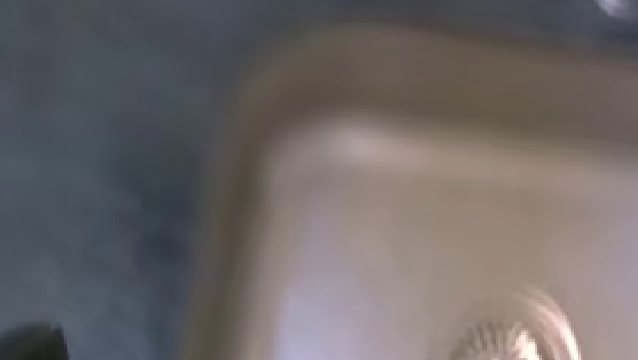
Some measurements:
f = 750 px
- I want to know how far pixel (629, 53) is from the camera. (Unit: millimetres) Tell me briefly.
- The range from the camera to pixel (629, 53) is 426 millimetres.
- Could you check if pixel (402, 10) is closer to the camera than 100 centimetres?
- yes
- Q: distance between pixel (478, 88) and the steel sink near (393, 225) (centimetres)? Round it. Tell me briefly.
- As the crow flies, pixel (478, 88) to the steel sink near (393, 225) is 10 centimetres.
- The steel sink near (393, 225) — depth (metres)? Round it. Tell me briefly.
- The steel sink near (393, 225) lies at roughly 0.40 metres from the camera.
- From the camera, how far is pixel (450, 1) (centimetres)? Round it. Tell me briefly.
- Pixel (450, 1) is at a depth of 43 centimetres.
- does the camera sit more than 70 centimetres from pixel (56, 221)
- no
